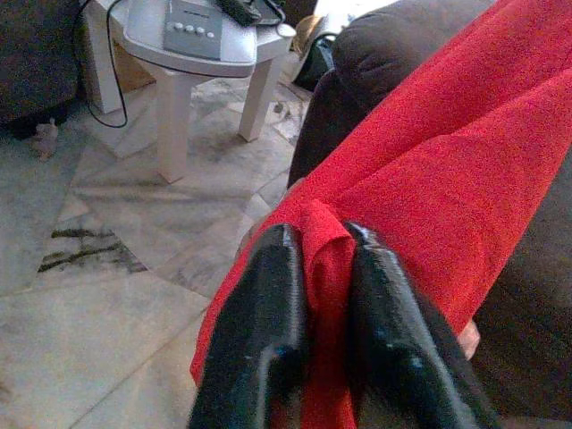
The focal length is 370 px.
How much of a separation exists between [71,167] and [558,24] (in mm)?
906

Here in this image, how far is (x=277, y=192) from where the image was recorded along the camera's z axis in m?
0.96

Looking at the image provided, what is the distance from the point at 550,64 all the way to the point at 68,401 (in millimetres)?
754

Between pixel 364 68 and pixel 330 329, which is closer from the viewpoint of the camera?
pixel 330 329

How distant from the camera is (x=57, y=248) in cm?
72.7

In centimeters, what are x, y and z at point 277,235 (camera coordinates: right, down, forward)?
(-0.2, 0.4, 7.4)

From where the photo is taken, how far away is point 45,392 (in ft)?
1.96

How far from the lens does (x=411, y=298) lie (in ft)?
0.20

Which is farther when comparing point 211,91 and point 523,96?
point 211,91

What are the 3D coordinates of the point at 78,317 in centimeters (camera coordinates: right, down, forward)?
(-39.2, 19.0, 67.1)

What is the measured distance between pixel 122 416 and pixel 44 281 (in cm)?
29.6

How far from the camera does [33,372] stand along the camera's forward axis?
608 mm

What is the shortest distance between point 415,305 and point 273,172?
0.94 meters

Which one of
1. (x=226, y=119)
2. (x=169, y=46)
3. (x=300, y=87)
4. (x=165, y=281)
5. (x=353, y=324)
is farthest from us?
(x=300, y=87)

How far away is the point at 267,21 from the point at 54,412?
79.3cm

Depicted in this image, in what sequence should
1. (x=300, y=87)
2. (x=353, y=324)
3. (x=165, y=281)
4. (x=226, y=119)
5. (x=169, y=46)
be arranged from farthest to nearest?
(x=300, y=87) → (x=226, y=119) → (x=165, y=281) → (x=169, y=46) → (x=353, y=324)

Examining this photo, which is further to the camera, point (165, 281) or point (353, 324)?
point (165, 281)

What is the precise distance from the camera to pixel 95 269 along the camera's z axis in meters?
0.73

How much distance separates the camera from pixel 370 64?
471 millimetres

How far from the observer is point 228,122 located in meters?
1.04

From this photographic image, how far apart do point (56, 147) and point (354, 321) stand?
95.5 centimetres

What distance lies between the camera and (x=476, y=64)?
0.453 ft

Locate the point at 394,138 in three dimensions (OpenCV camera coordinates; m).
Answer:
(0.037, -0.027, 0.127)
